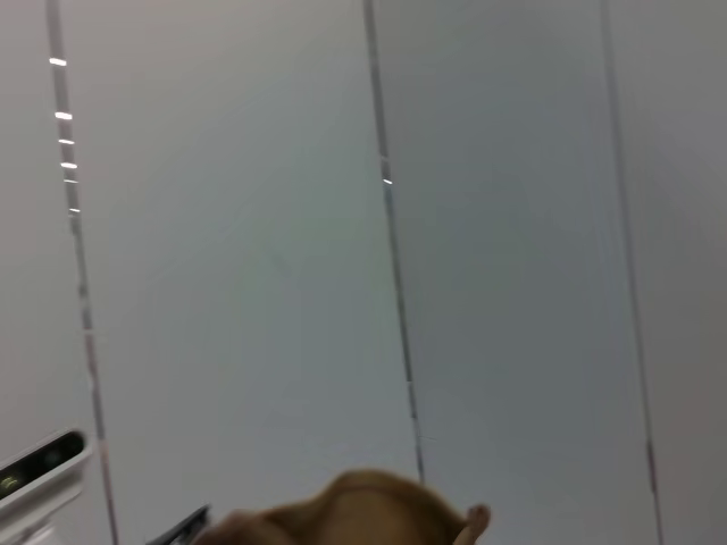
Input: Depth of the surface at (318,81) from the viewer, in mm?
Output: About 913 mm.
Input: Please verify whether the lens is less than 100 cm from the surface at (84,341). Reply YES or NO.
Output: YES.
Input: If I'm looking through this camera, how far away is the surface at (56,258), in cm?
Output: About 79.0 cm.
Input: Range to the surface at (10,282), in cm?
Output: About 77.2 cm.
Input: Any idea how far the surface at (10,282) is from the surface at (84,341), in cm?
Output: About 10.2 cm.
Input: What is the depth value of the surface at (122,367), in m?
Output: About 0.814 m.
